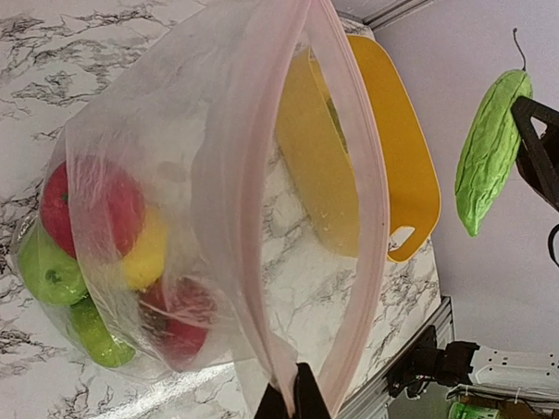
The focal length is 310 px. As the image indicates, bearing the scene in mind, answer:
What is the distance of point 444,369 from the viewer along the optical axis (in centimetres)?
47.7

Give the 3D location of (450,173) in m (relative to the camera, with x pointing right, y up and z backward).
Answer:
(0.391, 0.084, -0.641)

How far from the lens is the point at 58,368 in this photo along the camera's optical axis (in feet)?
0.76

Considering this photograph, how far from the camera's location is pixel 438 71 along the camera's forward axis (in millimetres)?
597

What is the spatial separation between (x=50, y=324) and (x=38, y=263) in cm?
7.2

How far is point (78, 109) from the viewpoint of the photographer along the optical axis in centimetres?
27.6

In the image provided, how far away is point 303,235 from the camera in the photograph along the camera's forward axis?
0.44 meters

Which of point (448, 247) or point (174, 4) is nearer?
point (174, 4)

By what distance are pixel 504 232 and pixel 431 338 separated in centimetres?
29.1

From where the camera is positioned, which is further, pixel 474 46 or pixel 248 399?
pixel 474 46

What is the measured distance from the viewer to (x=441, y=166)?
2.142 feet

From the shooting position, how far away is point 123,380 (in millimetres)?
268

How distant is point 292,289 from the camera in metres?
0.42

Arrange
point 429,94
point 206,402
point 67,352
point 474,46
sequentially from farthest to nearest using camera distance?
point 429,94 → point 474,46 → point 206,402 → point 67,352

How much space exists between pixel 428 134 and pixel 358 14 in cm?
33.1

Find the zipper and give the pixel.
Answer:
[254, 263]

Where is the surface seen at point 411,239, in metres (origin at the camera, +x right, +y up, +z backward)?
(0.195, -0.044, -0.434)

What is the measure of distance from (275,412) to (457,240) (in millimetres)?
736
